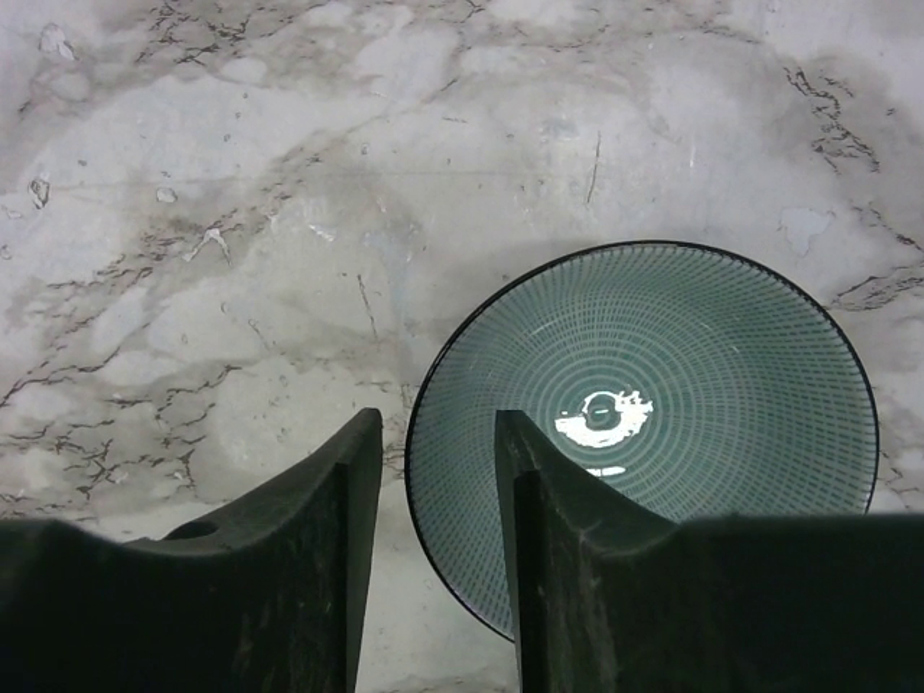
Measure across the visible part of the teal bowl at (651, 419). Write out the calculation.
Physical span ≈ 11.0 cm
Opposite edges: (406, 495), (845, 337)
Span in pixels = √((845 - 406)² + (495 - 337)²) = 467 px
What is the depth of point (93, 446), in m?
0.20
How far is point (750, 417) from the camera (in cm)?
16.0
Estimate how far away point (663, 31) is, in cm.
16.6
